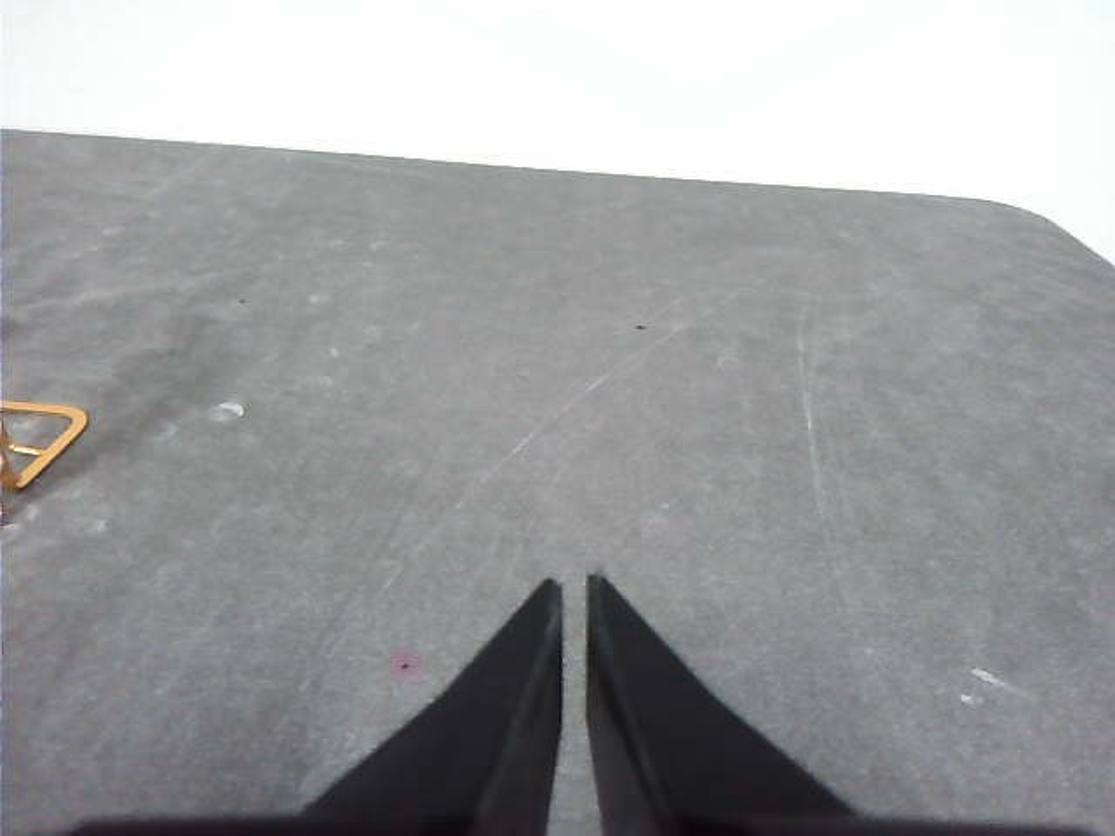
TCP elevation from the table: 116 mm.
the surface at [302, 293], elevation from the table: 0 mm.
